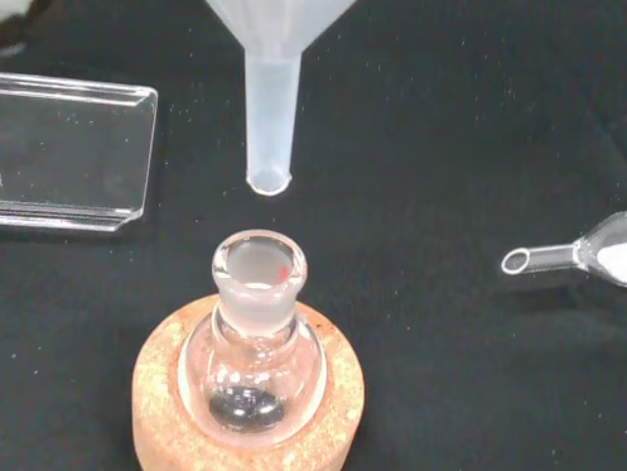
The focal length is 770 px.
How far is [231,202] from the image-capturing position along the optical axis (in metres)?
0.365

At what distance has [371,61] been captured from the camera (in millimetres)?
473

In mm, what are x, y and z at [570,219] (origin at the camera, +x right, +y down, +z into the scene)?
(132, -8, 395)

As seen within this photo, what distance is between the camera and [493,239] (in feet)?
1.230

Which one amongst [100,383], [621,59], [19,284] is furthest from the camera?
[621,59]

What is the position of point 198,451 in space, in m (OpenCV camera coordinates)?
(-0.036, 0.067, 0.241)

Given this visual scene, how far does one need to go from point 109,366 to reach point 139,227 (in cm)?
7.4

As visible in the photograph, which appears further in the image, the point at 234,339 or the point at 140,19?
the point at 140,19

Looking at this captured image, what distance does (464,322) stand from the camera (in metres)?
0.334

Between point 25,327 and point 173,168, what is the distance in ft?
0.363

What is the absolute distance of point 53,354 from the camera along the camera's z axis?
0.960 ft

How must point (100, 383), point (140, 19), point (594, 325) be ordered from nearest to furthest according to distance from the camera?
point (100, 383) → point (594, 325) → point (140, 19)

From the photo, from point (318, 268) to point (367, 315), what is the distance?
0.105 feet

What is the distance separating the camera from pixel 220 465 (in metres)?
0.239

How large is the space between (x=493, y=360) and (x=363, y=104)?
7.09 inches

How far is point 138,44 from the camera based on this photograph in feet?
1.459

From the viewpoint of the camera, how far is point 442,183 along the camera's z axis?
15.73 inches

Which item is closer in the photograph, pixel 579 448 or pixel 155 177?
pixel 579 448

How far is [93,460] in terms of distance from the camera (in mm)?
266

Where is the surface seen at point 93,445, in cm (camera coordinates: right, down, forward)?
(-7.6, 7.3, 26.9)

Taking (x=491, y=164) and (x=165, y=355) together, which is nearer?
(x=165, y=355)

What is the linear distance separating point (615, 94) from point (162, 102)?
0.284 meters

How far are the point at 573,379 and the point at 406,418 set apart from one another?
7.8 centimetres
